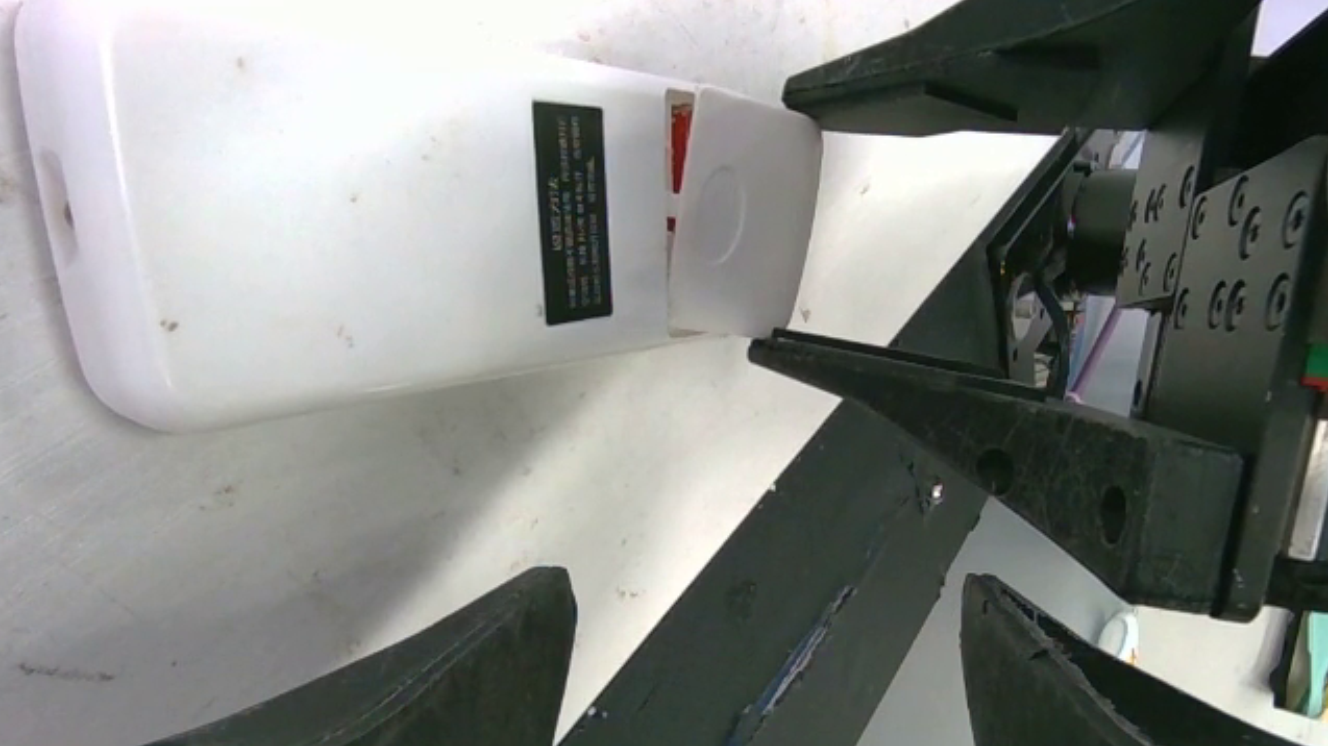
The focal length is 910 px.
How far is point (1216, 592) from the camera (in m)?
0.120
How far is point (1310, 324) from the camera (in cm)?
11.4
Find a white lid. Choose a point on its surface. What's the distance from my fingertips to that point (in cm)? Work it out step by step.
Where the fingertips would meet: at (764, 587), depth ≈ 14.9 cm
White lid: at (747, 196), depth ≈ 19.2 cm
Ahead = object depth − fingertip depth = 19.2 − 14.9 = 4.3 cm
Right of the fingertips ≈ -0.5 cm
Down from the fingertips ≈ -7.8 cm
Straight-line distance = √(ahead² + right² + down²) = √(4.3² + (-0.5)² + (-7.8)²) = 8.9 cm
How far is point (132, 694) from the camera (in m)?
0.127
